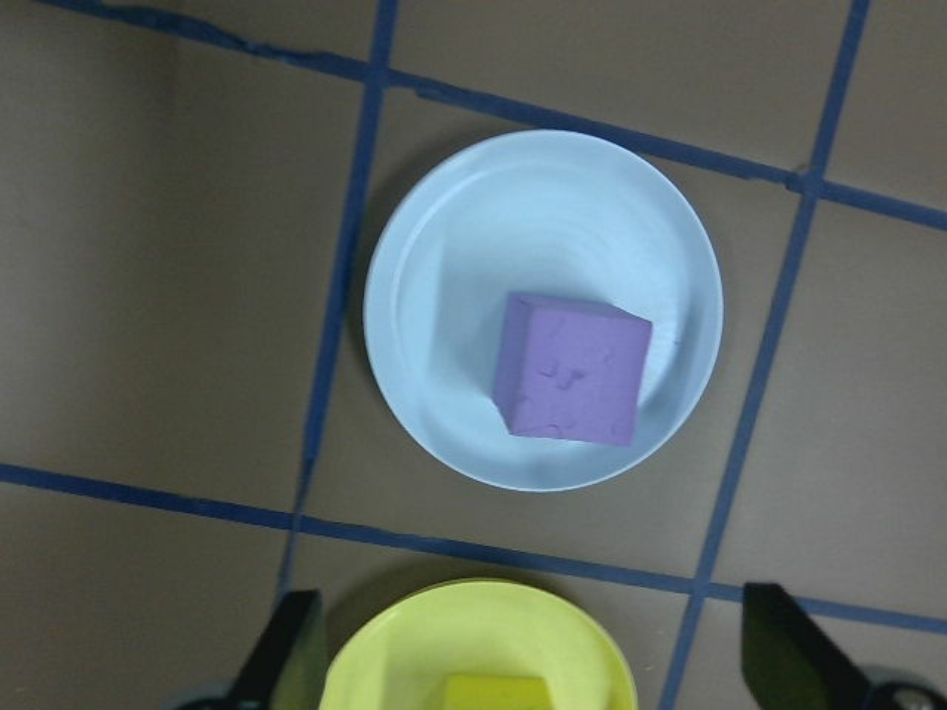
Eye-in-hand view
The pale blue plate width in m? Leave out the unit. 0.192
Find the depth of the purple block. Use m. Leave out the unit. 0.311
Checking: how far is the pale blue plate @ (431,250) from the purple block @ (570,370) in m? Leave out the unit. 0.100
